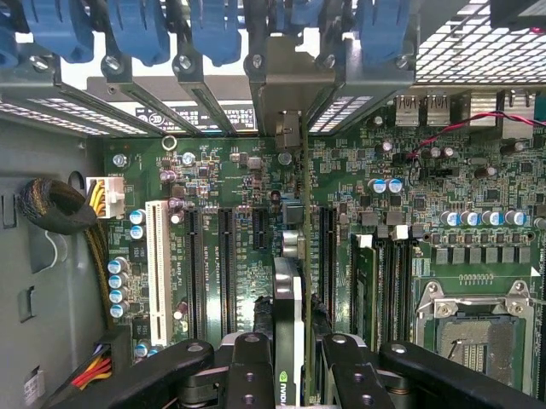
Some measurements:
distance from pixel column 412, row 89 to the motherboard at column 256, row 183 is roughly 10.0 centimeters
distance from pixel column 226, row 193 to pixel column 287, row 303 is roughly 9.4 centimeters
Of pixel column 287, row 303 and the motherboard at column 256, row 183, the one farther from the camera is the motherboard at column 256, row 183.
distance from pixel column 172, row 295 to pixel column 264, row 188 is roughly 8.7 centimeters
Looking at pixel column 172, row 295 and pixel column 351, row 30, what sits nearer the lens is pixel column 351, row 30.
